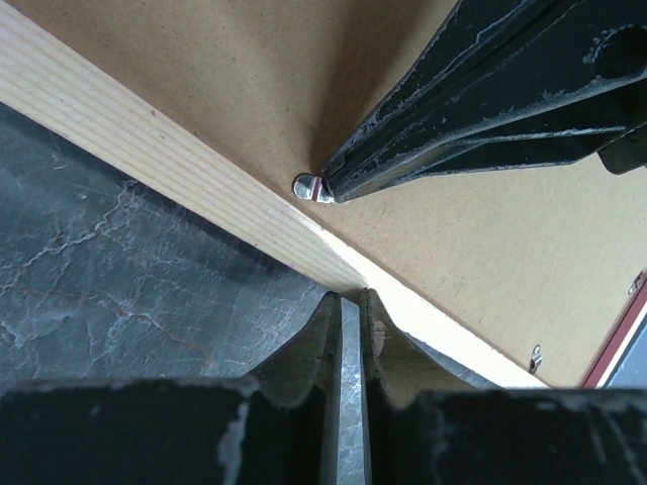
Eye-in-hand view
Q: How much distance separates the camera from the point at column 646, row 102 in inches? Round it.
A: 4 inches.
Q: distance from camera to the point at column 238, row 128 in inches? Round it.
A: 5 inches.
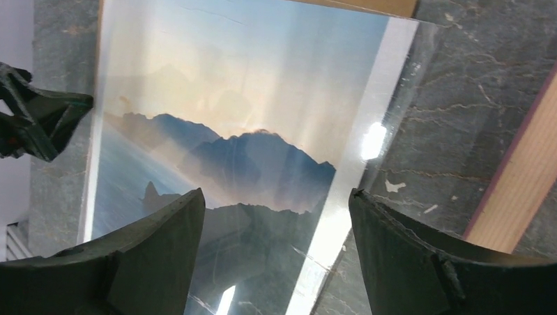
Q: How much distance separates the camera from the point at column 100, row 12 in inches? Round it.
A: 12 inches.
Q: distance from camera to the point at column 514, row 303 in inches? Round it.
A: 2 inches.
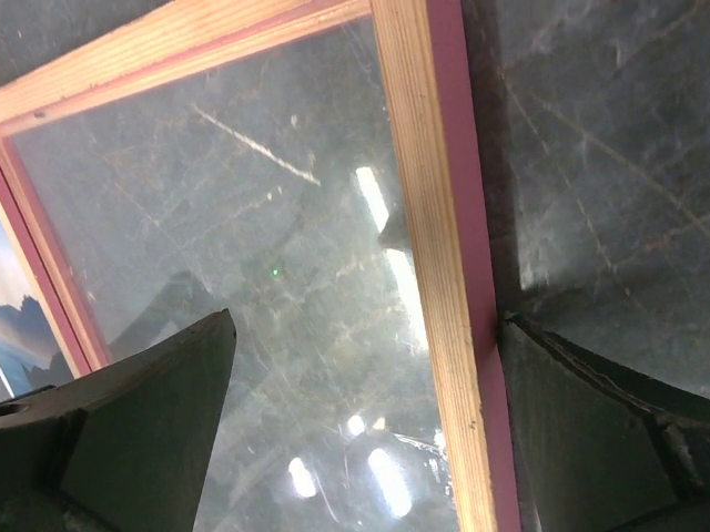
Q: How much distance separates the camera from the point at column 59, row 462 in inches? Round it.
A: 3 inches.
Q: distance from camera to the point at column 74, row 144 in inches? Round it.
A: 11 inches.
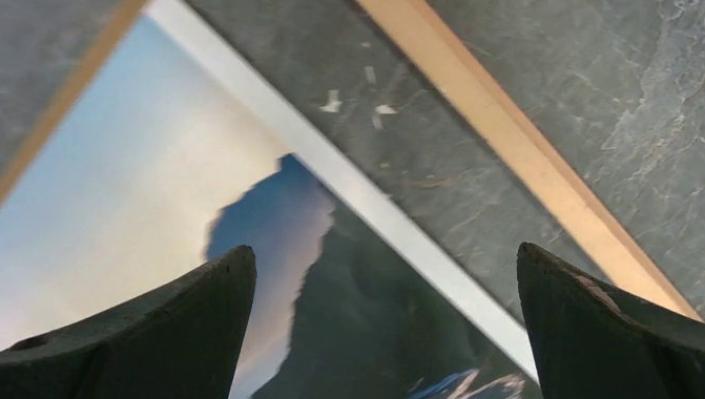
Q: How much distance separates the camera from the point at column 435, row 40 in inches? Round it.
A: 8 inches.
Q: distance from camera to the point at column 109, row 235 in inches? Round it.
A: 10 inches.
